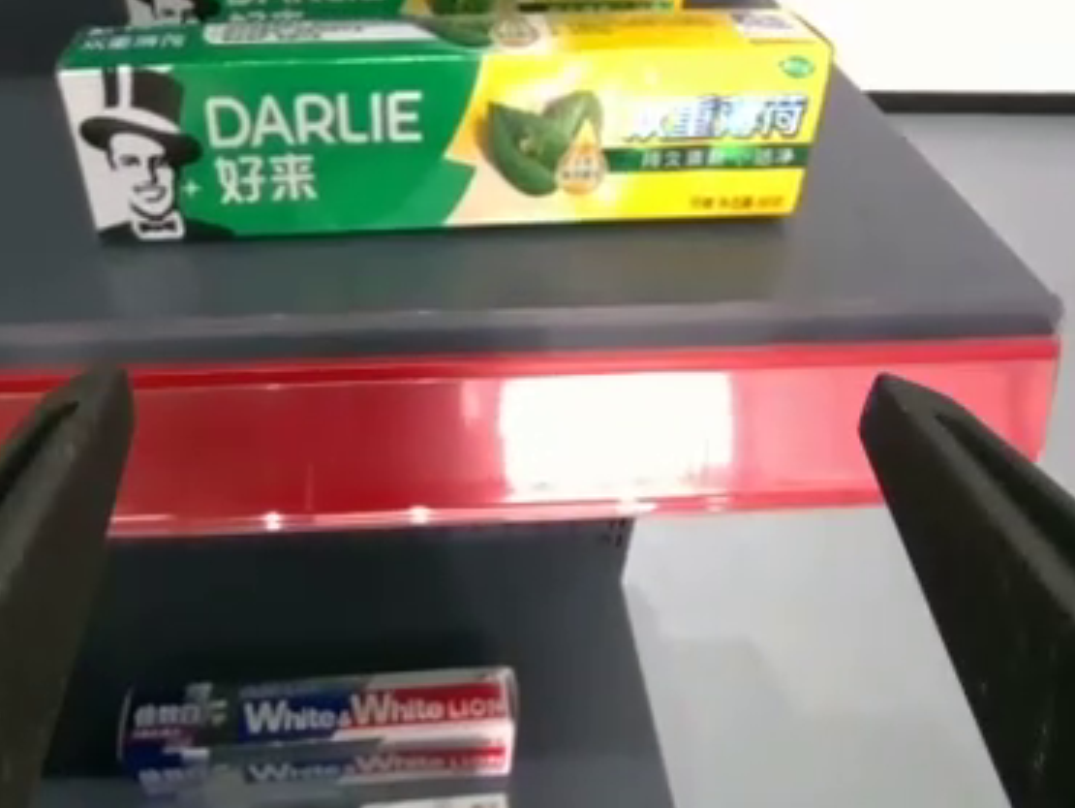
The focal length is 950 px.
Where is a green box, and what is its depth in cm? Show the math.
Position in the image: (443, 120)
Endpoints: (73, 136), (819, 105)
Span in pixels = sqrt((819 - 73)**2 + (136 - 105)**2) = 747 px
Actual span ~ 18.9 cm
Distance = focal length * actual span / span in pixels = 950 * 18.9 / 747 = 24.0 cm
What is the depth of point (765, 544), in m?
1.320
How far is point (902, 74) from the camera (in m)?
2.361
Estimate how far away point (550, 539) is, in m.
0.697
